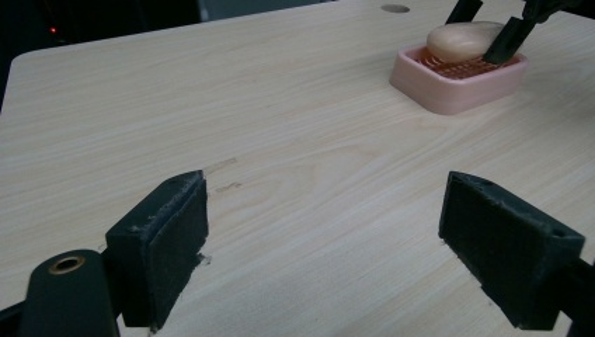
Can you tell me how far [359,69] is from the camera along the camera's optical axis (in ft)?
1.179

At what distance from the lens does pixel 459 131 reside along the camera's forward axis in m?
0.279

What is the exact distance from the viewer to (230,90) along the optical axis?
32.1cm

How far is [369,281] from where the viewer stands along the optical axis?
0.177 meters

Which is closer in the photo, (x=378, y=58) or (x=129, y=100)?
(x=129, y=100)

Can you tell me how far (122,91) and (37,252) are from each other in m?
0.185

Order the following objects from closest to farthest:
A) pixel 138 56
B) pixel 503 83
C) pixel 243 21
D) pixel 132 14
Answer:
pixel 503 83
pixel 138 56
pixel 243 21
pixel 132 14

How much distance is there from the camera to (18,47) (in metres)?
1.029

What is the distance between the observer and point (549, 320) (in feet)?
0.228

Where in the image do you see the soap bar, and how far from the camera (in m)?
[463,38], 0.290 m

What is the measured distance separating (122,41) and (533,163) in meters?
0.484

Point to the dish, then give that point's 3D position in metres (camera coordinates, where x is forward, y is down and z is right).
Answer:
(449, 87), at (0.280, -0.075, 0.140)

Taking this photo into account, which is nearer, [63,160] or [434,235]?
[434,235]

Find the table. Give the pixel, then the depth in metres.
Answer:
(281, 141), 0.264 metres

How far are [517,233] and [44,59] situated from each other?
1.582ft

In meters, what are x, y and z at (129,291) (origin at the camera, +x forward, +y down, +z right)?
(0.065, 0.026, -0.036)

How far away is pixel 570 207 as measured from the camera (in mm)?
218

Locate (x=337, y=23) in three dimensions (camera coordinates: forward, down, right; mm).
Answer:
(461, -221, 60)

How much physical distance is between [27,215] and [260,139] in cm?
17.2

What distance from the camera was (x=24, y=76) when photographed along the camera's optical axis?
333mm
